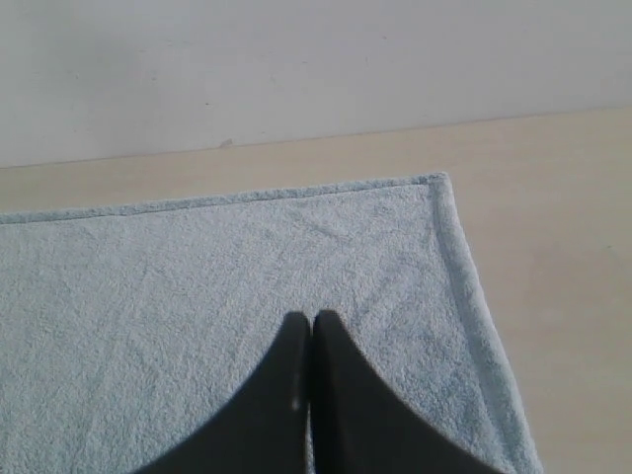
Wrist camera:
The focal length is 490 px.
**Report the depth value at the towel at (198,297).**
Roughly 0.42 metres

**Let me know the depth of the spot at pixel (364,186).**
Roughly 0.53 metres

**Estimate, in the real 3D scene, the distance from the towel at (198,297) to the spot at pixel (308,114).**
Roughly 0.34 metres

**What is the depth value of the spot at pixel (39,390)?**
Roughly 0.36 metres

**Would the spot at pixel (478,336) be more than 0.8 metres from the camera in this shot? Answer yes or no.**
No

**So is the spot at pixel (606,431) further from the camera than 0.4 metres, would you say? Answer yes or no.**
No

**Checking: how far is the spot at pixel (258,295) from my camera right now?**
Roughly 0.41 metres

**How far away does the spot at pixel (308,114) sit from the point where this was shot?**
Roughly 0.67 metres

